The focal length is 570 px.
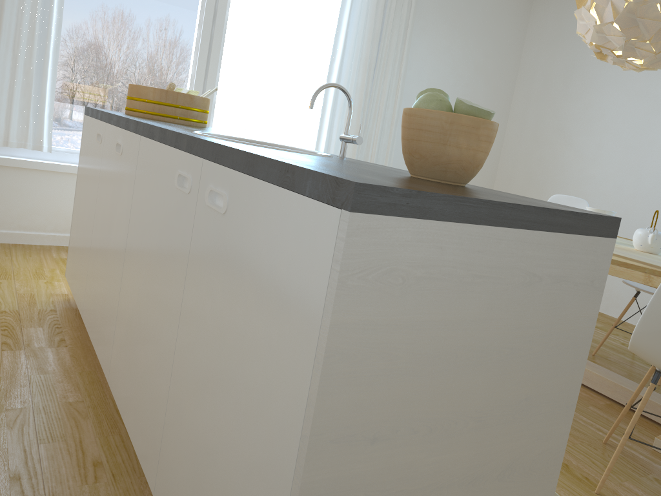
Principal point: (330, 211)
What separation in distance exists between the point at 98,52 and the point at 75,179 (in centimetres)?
85

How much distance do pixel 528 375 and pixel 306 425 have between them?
439 mm

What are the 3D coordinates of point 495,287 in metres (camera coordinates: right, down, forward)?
(0.27, 0.12, 0.92)

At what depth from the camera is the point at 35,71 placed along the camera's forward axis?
3473 mm

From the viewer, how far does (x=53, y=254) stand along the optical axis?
11.7 feet

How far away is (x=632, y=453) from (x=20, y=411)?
223 cm

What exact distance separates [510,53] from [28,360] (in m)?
4.88

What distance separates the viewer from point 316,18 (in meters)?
4.50

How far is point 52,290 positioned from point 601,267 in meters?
2.69

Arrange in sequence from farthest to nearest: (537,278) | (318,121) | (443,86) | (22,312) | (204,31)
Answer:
(443,86)
(318,121)
(204,31)
(22,312)
(537,278)

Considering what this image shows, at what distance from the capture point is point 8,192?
11.7 ft

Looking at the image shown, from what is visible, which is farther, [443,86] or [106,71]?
[443,86]

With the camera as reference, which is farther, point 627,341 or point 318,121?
point 318,121

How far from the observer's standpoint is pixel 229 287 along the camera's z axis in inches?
42.0

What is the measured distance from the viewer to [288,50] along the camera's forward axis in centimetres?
443

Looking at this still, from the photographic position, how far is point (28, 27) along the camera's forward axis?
3373mm

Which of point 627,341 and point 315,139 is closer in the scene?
point 627,341

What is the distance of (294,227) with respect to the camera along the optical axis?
871 millimetres

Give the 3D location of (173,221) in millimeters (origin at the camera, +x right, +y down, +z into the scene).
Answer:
(-385, 23, 1398)

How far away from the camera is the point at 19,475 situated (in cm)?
149

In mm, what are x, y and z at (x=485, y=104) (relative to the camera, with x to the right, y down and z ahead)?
(1479, -1029, 5465)

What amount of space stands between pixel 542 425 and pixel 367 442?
406 millimetres

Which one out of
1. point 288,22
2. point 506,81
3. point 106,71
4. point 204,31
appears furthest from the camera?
point 506,81
